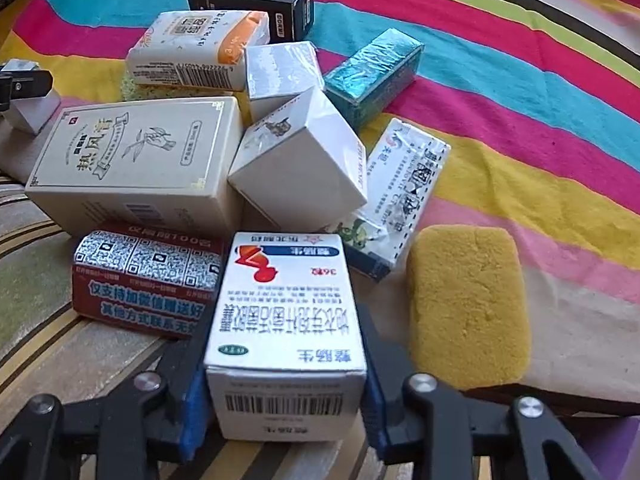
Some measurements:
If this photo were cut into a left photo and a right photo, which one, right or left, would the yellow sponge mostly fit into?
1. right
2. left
1
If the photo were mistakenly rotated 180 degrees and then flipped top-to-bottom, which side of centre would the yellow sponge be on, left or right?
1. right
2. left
2
